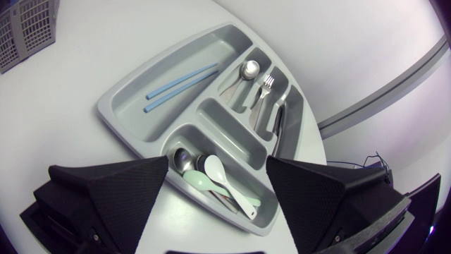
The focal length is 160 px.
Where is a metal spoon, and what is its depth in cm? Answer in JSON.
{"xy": [184, 164], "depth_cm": 18.8}
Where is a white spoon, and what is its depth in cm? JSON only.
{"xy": [213, 166], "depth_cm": 20.2}
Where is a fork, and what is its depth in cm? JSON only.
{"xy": [265, 88], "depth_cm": 35.2}
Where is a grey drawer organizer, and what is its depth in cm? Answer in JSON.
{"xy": [201, 124], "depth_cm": 19.4}
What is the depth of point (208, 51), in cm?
33.7
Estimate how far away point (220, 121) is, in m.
0.237
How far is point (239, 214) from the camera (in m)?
0.209
